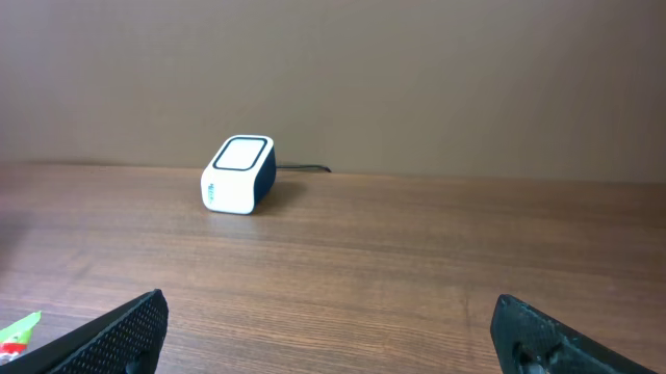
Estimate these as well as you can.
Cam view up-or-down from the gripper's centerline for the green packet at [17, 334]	down
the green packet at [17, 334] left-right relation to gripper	left
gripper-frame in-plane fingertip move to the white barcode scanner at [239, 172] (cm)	13.6 left, 11.9 down
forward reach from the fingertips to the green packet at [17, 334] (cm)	13.1
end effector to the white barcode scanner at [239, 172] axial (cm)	39.1
